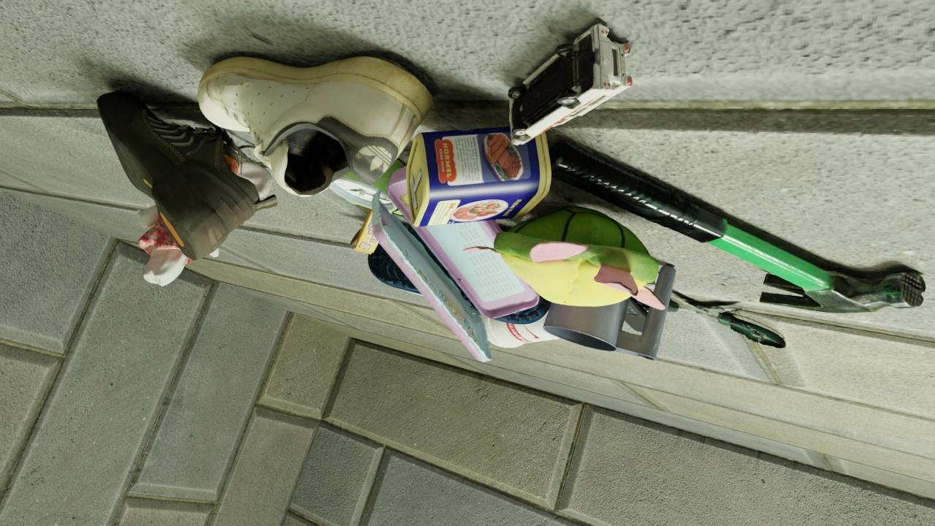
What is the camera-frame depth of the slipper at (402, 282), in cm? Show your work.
Edges: (377, 246), (517, 323)
Physical span across the line of sight ≈ 19.9 cm
Span in the image = √((517 - 377)² + (323 - 246)²) = 160 px
Focal length ≈ 670 px
Distance = focal length · physical span / span in the image = 670 · 19.9 / 160 = 83.3 cm
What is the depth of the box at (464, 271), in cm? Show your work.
Edges: (393, 172), (513, 315)
Physical span across the line of sight ≈ 18.5 cm
Span in the image = √((513 - 393)² + (315 - 172)²) = 187 px
Distance = focal length · physical span / span in the image = 670 · 18.5 / 187 = 66.3 cm
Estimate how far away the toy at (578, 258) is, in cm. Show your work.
Edges: (467, 250), (652, 257)
Physical span across the line of sight ≈ 16.4 cm
Span in the image = √((652 - 467)² + (257 - 250)²) = 185 px
Distance = focal length · physical span / span in the image = 670 · 16.4 / 185 = 59.4 cm
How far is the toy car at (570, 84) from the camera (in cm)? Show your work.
Edges: (509, 122), (629, 44)
Physical span across the line of sight ≈ 8.9 cm
Span in the image = √((629 - 509)² + (122 - 44)²) = 143 px
Distance = focal length · physical span / span in the image = 670 · 8.9 / 143 = 41.7 cm
